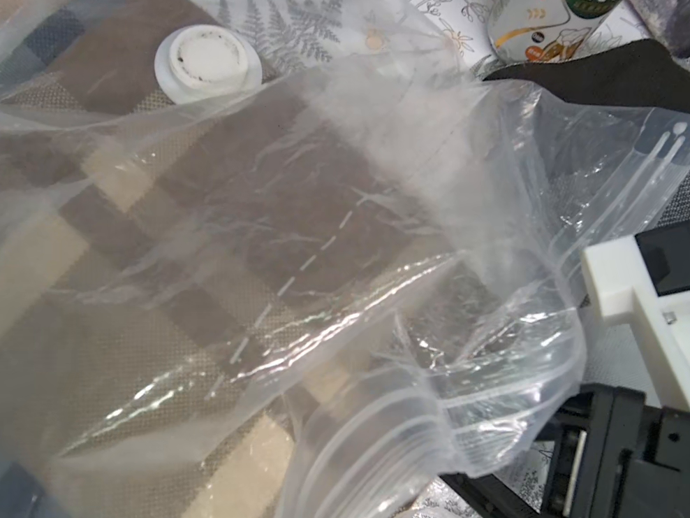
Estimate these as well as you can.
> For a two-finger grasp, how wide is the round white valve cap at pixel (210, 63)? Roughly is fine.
Around 0.06 m.
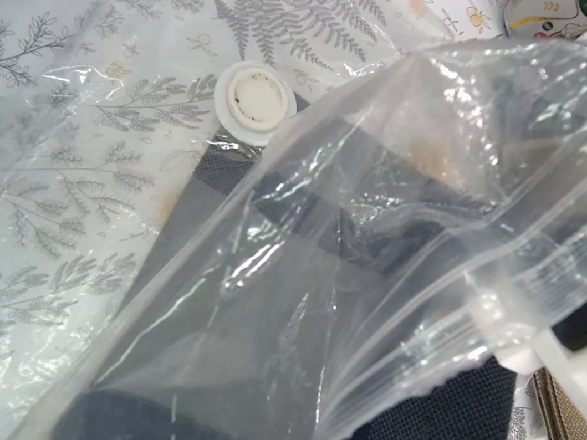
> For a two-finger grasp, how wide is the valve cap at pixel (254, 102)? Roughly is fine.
Around 0.05 m.
